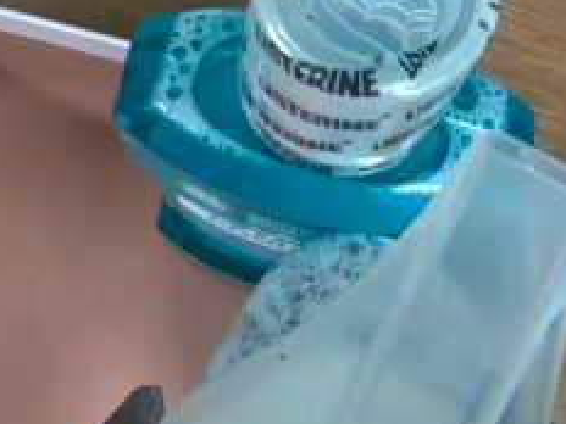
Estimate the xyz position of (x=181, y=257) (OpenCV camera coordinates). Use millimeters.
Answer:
(-33, 14, 264)

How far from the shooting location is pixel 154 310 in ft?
0.857

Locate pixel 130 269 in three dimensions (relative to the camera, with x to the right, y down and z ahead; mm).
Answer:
(-50, 18, 263)

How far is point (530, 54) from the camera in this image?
283 mm

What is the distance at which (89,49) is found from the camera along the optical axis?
0.180m

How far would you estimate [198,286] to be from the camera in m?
0.263

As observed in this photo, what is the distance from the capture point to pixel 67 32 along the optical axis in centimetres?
18.0

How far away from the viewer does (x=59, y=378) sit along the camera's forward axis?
25.7 cm

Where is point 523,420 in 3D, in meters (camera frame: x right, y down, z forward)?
(0.024, 0.021, 0.081)

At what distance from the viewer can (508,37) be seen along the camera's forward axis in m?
0.284

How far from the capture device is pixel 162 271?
26.3cm

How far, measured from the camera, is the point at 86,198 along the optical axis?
0.265 meters
